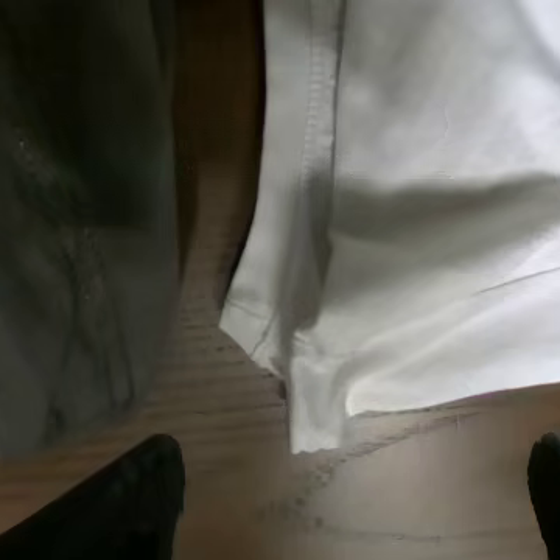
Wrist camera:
How far must the end effector travel sideways and vertically to aim directly at the white T-shirt @ x=553, y=212 (m)?
0.077 m right and 0.009 m up.
How much further along its pointing direction must the tool tip go to reach the level of the white T-shirt @ x=553, y=212 (m)?
0.119 m.
